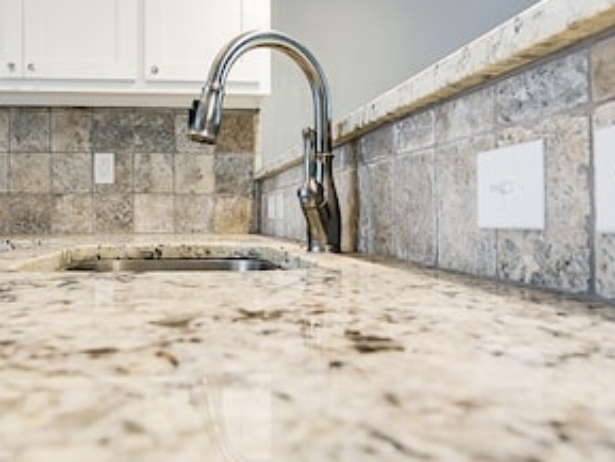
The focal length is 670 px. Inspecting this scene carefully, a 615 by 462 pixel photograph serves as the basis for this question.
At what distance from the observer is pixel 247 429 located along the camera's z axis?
8.3 inches

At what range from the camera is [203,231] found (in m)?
2.37

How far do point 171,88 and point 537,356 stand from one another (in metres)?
1.85

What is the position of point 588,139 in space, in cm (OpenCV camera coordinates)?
(22, -7, 56)

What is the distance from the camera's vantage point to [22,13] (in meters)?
1.93

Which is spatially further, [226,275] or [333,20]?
[333,20]

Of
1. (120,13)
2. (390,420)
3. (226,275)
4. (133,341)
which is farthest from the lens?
(120,13)

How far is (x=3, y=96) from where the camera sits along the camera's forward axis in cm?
206

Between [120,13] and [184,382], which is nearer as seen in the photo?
[184,382]

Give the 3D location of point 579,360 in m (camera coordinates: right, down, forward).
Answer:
(0.12, 0.06, 0.33)

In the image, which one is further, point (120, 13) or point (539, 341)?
point (120, 13)

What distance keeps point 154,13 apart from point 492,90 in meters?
1.56

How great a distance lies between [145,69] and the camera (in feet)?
6.63

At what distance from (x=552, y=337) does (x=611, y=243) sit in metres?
0.19

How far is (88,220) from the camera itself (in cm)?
228

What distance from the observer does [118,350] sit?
32 centimetres

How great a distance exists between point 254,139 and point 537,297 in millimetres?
1891

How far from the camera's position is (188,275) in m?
0.71

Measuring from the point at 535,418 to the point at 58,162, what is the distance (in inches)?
87.8

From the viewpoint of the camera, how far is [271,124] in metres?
2.31

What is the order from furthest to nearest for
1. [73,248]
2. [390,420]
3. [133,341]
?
1. [73,248]
2. [133,341]
3. [390,420]

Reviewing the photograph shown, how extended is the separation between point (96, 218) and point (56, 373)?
6.92ft

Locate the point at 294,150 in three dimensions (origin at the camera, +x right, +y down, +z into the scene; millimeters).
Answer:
(-33, -181, 1515)
